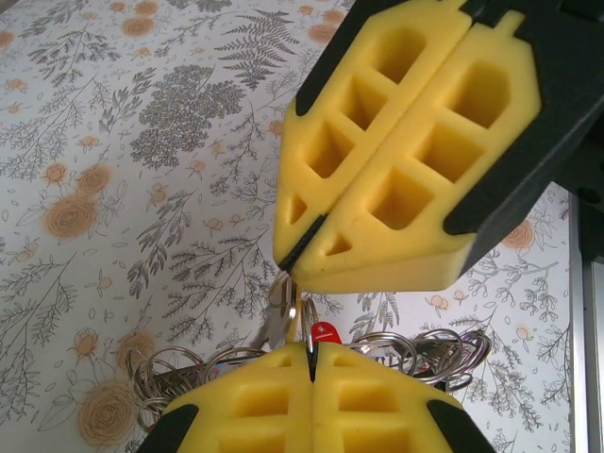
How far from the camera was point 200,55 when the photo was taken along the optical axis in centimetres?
44.2

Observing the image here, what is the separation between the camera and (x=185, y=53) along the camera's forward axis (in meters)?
0.442

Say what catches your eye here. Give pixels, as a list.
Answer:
- key blade [279,316]
- thin keyring [308,321]

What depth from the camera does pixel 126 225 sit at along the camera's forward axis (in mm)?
324

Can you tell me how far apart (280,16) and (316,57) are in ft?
0.311

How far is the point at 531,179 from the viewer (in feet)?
0.201

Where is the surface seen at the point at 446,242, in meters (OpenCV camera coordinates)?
(0.025, 0.003, 0.065)

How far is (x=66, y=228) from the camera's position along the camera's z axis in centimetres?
32.0

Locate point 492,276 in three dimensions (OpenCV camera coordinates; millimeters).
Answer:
(160, 42, 313)

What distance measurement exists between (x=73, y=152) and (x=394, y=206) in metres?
0.381

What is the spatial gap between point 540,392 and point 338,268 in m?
0.279

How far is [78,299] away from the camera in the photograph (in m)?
0.290

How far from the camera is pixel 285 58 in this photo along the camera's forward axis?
1.461ft

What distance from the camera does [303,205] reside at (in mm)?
83

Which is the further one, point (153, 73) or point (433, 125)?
point (153, 73)

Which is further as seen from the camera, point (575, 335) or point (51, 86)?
point (51, 86)

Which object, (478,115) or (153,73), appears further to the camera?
(153,73)

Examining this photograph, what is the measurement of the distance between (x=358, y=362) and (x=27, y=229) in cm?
35.0
